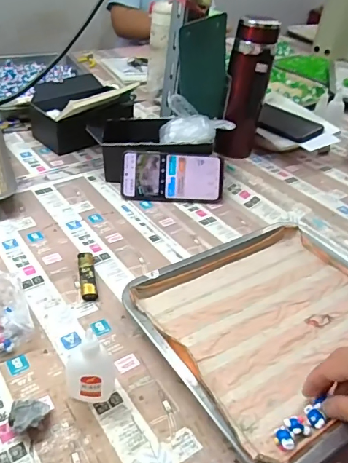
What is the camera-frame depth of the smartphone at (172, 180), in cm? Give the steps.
Edge pixels: (122, 175), (223, 179)
True span across the line of sight ≈ 16.7 cm
Apparent span = sqrt((223 - 122)^2 + (179 - 175)^2) = 101 px
Focal length ≈ 430 px
Depth = focal length * true span / apparent span = 430 * 16.7 / 101 = 71.1 cm
